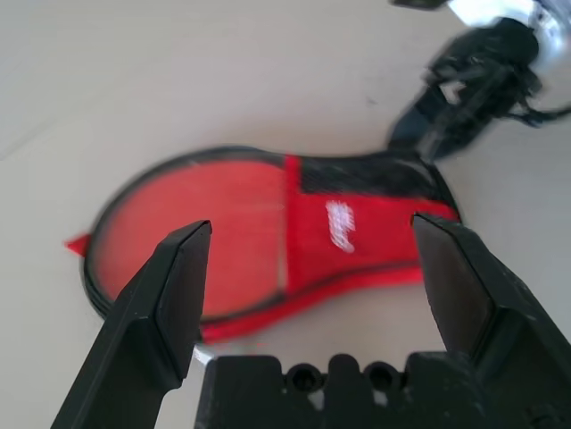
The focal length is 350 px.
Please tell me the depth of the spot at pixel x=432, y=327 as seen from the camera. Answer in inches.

Around 8.9in

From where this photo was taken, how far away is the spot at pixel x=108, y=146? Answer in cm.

Around 38.6cm

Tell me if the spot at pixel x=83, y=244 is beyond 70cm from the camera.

No

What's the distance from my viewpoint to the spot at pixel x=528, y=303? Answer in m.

Around 0.073m

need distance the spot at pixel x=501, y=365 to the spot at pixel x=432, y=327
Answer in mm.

Around 164mm

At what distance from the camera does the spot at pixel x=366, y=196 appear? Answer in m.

Around 0.272m

